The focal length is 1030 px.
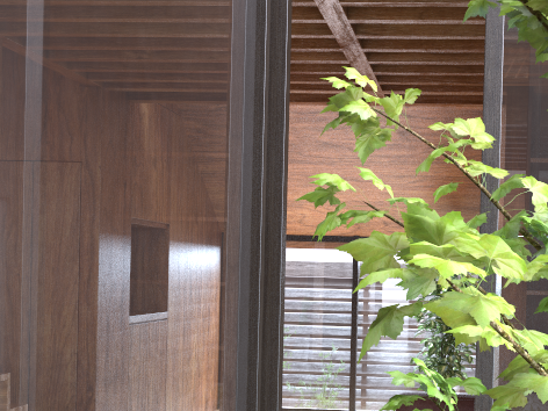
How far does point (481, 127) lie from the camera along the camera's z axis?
79.5 inches

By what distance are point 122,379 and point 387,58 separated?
3743 mm

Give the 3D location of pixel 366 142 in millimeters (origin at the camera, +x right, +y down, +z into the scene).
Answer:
(190, -130, 2125)

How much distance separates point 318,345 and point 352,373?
1.27ft

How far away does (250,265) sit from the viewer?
2.61 m

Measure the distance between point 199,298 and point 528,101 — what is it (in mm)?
1017

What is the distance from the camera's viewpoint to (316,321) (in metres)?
9.01

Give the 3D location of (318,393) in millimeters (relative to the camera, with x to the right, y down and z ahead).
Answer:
(389, 1647, 8967)

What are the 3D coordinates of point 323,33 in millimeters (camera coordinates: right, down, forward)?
(225, -768, 4690)

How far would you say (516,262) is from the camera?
3.25ft

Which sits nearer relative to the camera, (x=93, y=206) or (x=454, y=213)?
(x=454, y=213)

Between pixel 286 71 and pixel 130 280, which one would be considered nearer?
pixel 130 280

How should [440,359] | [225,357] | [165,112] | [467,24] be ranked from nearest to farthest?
[165,112]
[225,357]
[467,24]
[440,359]

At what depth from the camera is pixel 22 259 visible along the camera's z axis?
1316 mm

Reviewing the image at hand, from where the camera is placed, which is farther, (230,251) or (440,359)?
(440,359)

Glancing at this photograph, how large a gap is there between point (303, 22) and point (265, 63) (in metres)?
1.89

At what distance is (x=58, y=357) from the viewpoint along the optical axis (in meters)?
1.42

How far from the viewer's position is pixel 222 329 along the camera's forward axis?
233 centimetres

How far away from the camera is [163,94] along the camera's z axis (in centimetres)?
189

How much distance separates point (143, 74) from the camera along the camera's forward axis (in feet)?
5.83

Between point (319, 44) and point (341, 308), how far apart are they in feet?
14.3

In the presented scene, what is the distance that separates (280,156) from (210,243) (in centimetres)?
51

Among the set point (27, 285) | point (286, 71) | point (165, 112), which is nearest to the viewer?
point (27, 285)
